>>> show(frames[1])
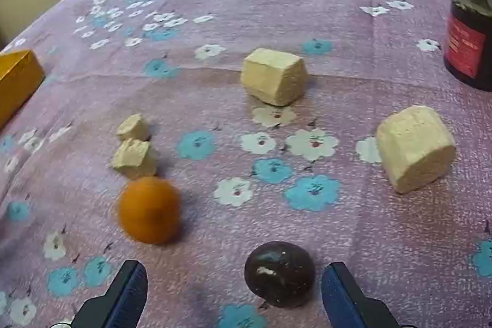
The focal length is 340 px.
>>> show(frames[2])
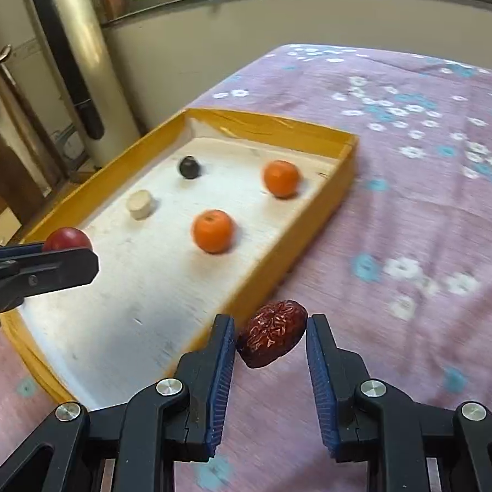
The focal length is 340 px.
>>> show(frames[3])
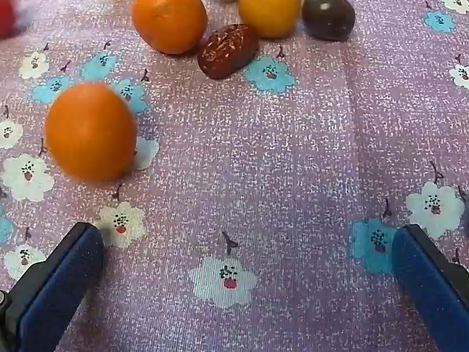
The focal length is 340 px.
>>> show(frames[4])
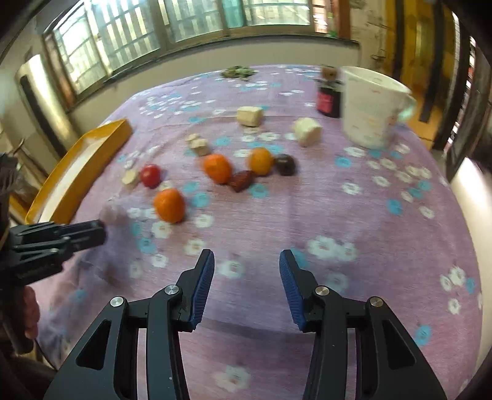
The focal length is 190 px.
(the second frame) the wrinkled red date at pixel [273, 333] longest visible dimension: 3cm.
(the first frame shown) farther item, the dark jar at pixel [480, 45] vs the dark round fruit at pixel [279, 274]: The dark jar.
